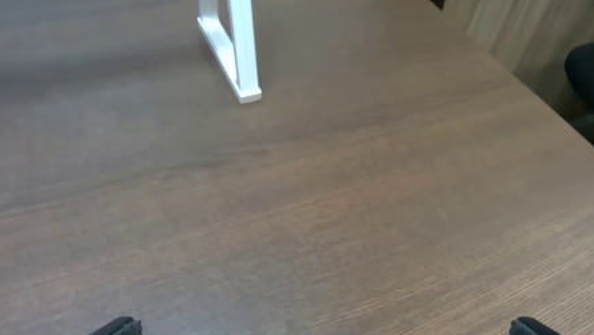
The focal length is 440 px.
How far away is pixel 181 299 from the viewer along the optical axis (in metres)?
0.349

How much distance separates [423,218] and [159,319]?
0.250 metres

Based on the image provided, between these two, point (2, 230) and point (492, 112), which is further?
point (492, 112)

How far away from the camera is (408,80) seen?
567 millimetres

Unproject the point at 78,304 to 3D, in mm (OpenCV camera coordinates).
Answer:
(-165, 104, 340)

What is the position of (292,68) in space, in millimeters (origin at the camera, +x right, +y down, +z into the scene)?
(-5, -123, 559)

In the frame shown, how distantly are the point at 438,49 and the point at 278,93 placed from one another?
0.836 ft

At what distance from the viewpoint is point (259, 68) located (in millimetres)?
553

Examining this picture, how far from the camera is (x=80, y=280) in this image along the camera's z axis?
354 mm

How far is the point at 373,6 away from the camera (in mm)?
686

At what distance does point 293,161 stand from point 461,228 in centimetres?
17.9

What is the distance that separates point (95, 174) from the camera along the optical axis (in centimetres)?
42.4

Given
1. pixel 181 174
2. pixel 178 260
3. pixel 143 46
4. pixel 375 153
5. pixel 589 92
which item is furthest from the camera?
pixel 589 92

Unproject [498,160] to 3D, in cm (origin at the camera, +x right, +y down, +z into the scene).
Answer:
(22.7, -0.8, 48.3)

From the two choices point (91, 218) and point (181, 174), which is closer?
point (91, 218)

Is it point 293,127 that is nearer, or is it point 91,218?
point 91,218

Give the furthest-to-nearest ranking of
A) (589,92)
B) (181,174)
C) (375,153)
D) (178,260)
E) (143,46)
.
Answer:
(589,92)
(143,46)
(375,153)
(181,174)
(178,260)

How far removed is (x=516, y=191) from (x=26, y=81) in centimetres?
54.1

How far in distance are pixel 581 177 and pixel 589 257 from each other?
0.359ft

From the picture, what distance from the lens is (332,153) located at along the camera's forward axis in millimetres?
468

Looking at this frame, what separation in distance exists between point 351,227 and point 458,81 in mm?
288

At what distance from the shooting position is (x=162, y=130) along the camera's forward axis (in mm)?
470

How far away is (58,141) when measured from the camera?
44.9 cm
